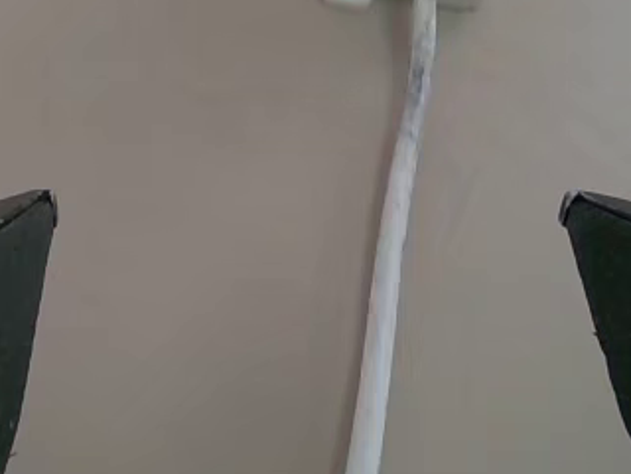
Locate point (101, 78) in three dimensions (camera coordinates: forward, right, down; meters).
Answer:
(0.216, -0.062, -0.046)

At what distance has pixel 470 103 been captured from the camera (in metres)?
0.229

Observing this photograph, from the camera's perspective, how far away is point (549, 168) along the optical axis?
8.72 inches

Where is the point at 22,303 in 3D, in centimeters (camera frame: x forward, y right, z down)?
(8.8, -3.4, 0.8)

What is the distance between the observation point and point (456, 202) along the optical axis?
0.693ft

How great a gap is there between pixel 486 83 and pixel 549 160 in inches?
1.18

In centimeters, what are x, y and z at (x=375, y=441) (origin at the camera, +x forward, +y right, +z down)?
(16.7, 1.2, 4.2)

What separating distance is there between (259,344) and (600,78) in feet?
0.445

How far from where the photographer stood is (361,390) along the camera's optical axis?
0.172 m

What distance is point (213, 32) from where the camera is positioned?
0.228 meters

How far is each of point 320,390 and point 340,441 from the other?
13mm

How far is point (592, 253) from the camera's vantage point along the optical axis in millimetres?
99

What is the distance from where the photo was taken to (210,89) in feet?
0.718

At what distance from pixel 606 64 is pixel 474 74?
43mm

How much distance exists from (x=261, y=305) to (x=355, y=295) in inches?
0.92

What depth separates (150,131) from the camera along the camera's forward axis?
0.210m

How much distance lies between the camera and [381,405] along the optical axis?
0.171 metres

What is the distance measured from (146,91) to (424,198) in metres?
0.083
